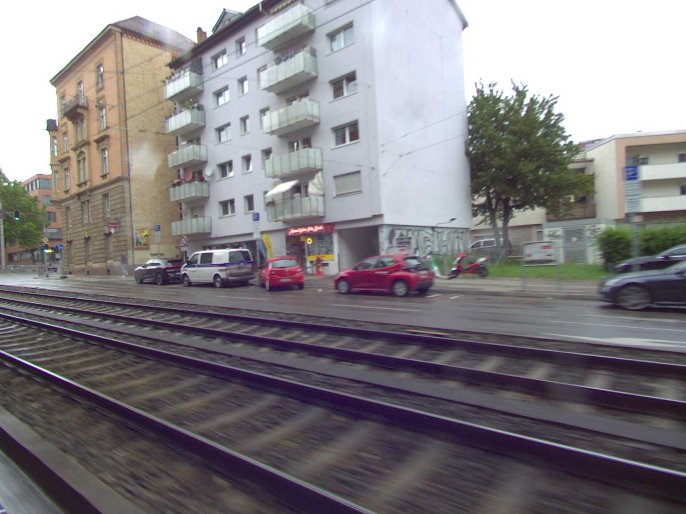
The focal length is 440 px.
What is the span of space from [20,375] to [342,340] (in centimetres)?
665

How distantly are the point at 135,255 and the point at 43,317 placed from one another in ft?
55.7

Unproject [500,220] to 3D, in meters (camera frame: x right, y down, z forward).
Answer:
(13.33, -3.07, 38.52)

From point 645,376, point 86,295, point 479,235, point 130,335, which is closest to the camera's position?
point 645,376

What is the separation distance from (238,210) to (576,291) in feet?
69.9

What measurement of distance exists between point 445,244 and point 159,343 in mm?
21772

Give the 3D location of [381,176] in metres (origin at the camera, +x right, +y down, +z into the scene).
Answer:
(2.00, -4.15, 23.61)

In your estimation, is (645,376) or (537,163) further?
(537,163)

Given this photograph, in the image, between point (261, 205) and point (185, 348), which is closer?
point (185, 348)

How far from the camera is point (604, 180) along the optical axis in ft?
134

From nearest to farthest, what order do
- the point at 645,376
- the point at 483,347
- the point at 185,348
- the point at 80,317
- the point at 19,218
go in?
the point at 645,376 → the point at 483,347 → the point at 185,348 → the point at 80,317 → the point at 19,218

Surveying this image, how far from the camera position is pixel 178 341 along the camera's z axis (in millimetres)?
11335

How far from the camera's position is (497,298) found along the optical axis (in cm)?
1647

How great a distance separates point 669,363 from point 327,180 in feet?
65.6

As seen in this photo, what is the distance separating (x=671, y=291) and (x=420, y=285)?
683cm

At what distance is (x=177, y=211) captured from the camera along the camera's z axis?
3335cm

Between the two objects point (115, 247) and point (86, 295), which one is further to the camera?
point (115, 247)

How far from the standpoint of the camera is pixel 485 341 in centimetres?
955

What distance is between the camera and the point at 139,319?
48.5 ft

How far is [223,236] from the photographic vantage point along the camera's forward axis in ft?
104

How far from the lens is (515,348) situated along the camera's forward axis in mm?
8837

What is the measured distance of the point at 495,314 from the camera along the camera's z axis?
13900 millimetres

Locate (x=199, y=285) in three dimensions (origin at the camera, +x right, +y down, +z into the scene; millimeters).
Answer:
(-7709, 1504, 22930)
